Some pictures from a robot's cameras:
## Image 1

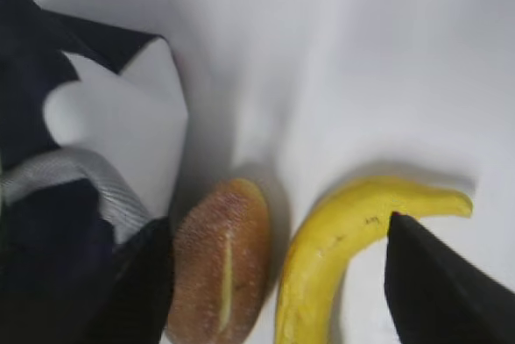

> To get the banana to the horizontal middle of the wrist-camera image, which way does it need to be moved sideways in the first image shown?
left
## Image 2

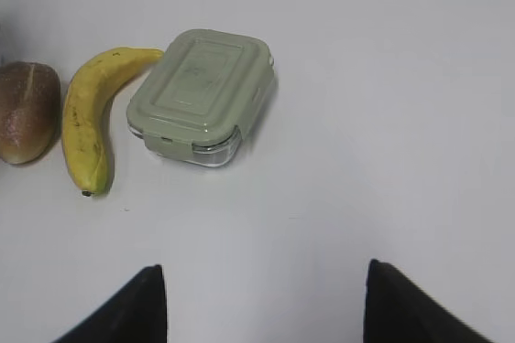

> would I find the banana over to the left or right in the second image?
left
